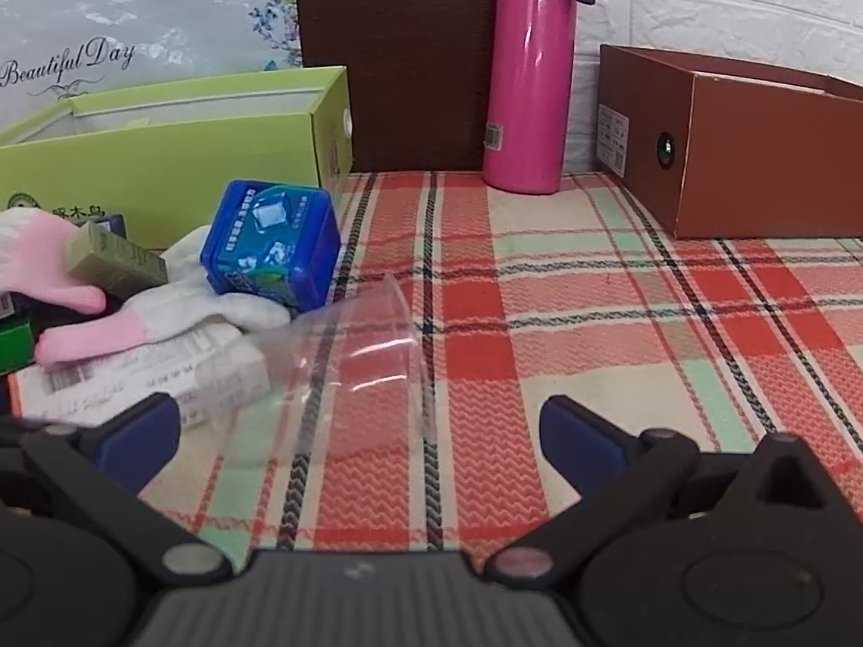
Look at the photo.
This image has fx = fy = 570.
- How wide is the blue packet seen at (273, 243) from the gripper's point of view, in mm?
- 69 mm
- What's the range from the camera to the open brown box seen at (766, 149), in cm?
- 30.0 cm
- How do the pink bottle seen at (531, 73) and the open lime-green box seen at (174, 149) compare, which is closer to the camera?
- the open lime-green box
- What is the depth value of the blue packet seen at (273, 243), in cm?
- 27.5 cm
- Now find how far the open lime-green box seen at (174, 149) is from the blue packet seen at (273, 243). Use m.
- 0.118 m
